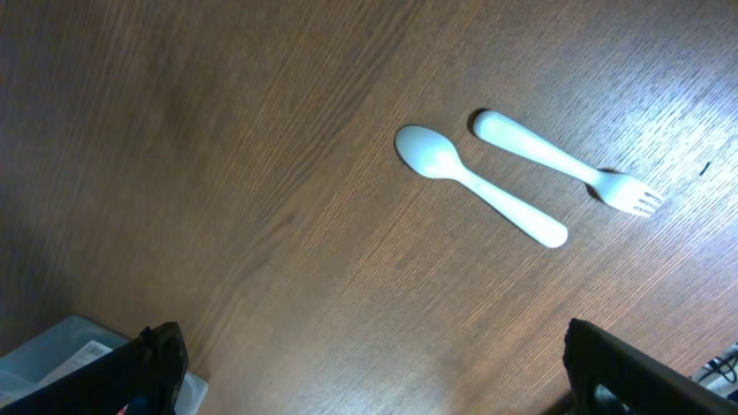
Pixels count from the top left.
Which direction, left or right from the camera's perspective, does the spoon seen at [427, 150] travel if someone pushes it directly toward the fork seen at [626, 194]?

right

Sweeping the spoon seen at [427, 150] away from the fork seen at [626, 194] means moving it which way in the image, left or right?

left

